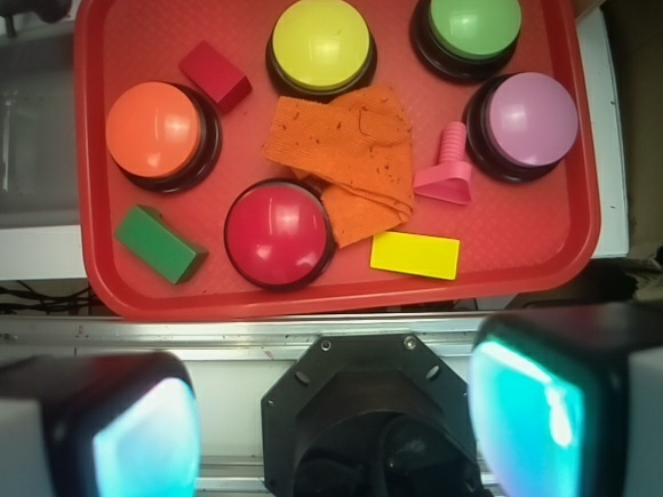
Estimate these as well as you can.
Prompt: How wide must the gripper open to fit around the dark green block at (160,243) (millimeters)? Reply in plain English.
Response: The true width of the dark green block at (160,243) is 31 millimeters.

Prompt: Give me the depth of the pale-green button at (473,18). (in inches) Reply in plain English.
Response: Measured from the camera, the pale-green button at (473,18) is 10.7 inches away.

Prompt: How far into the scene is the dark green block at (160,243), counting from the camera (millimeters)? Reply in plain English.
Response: Looking through the camera, the dark green block at (160,243) is about 264 millimeters away.

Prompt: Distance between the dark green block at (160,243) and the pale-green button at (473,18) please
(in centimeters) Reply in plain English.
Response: Measured point to point, the dark green block at (160,243) and the pale-green button at (473,18) are 28.3 centimeters apart.

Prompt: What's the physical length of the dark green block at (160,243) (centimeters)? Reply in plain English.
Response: Measured end to end, the dark green block at (160,243) is approximately 6.2 centimeters.

